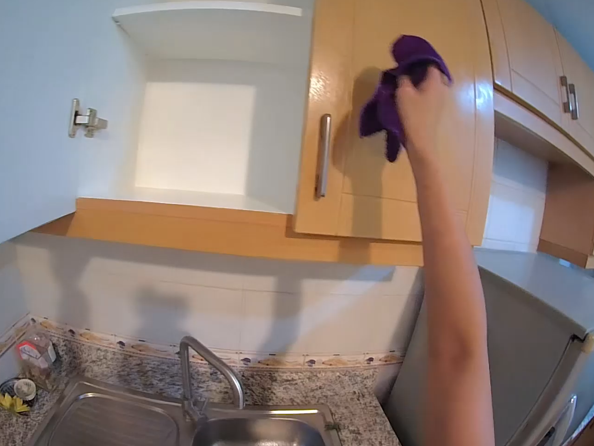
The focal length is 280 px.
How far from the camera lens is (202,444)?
24.00 inches

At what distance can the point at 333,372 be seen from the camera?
2.696ft

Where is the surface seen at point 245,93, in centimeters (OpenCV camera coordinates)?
(-12.7, -33.5, 66.7)

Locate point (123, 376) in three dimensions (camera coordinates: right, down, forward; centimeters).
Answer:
(-55.5, 49.8, 69.2)

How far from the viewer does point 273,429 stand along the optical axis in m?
0.740

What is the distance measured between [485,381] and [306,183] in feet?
1.076

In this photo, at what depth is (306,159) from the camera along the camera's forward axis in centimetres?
38.8

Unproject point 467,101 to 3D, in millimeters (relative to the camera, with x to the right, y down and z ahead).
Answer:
(318, -224, 419)

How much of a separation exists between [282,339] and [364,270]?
31.1 centimetres

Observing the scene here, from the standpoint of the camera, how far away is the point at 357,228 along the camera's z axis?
414 mm

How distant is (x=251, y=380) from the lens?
781mm

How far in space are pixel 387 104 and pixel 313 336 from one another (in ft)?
2.273

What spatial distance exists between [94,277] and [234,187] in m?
0.487

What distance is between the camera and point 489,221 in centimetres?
84.9

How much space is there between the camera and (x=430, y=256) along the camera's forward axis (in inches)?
10.65

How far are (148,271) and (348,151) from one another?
1.958 feet

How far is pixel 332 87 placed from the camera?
0.370m
